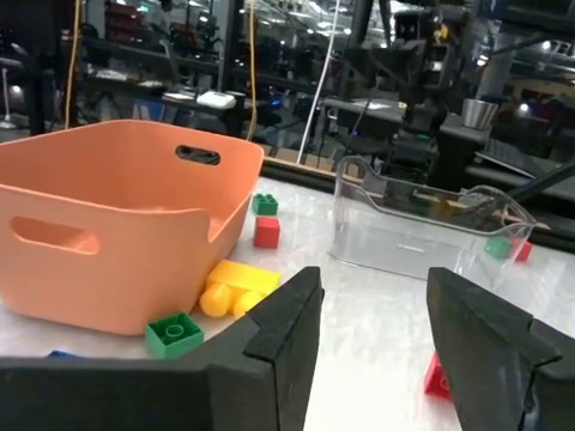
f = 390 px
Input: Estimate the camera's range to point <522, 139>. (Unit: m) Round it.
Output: 3.06 meters
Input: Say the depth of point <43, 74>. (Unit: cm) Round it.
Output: 273 centimeters
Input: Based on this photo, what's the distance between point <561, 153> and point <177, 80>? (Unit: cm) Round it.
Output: 299 centimeters
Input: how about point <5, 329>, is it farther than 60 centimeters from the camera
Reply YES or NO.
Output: NO
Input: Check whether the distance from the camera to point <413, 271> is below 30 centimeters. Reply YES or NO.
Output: NO
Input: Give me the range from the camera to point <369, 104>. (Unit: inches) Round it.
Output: 42 inches
